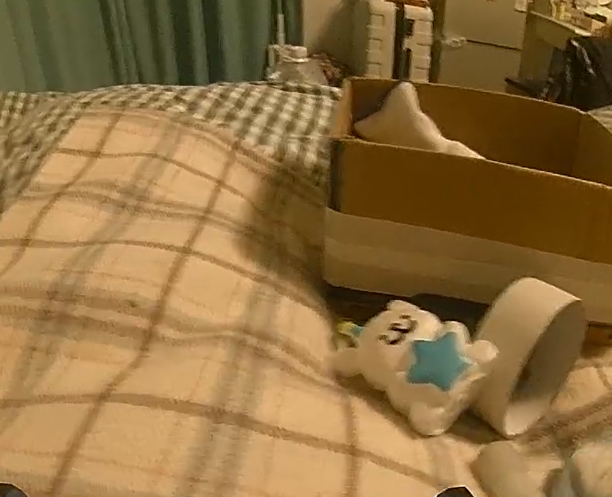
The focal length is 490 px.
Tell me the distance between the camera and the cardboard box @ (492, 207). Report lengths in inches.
9.7 in.

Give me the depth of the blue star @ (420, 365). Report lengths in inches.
7.9 in.

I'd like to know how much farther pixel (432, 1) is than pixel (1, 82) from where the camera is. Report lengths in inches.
31.2 in.

